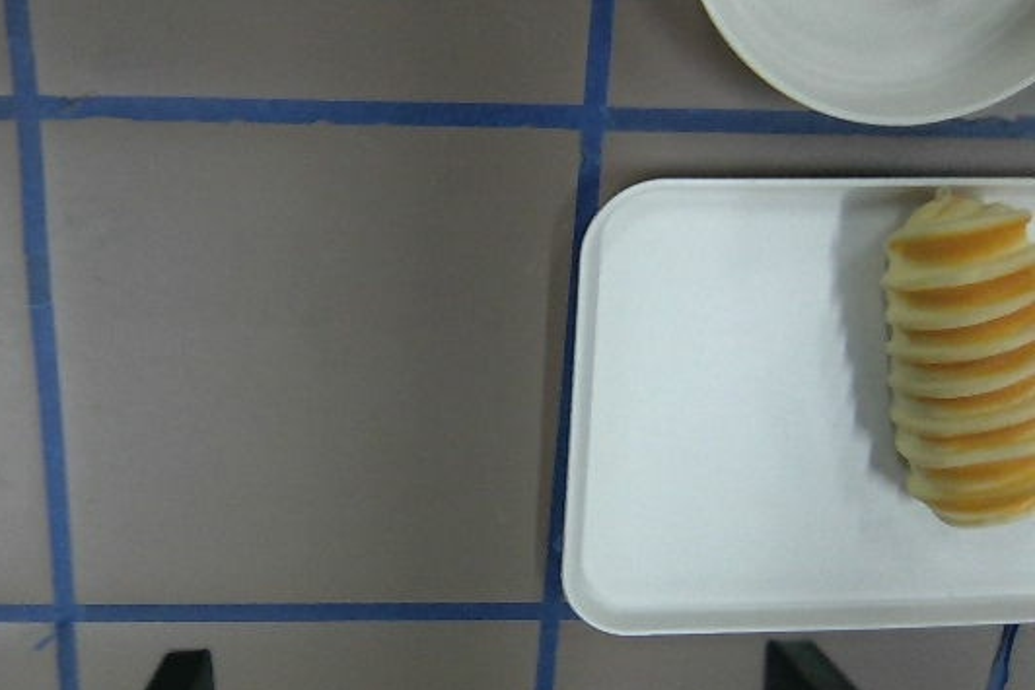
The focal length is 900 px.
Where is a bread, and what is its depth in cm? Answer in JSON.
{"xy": [960, 280], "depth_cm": 37.1}
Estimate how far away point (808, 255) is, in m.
0.407
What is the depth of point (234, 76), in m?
0.377
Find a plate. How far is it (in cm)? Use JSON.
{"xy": [876, 20], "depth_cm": 37.9}
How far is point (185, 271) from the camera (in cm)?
39.8
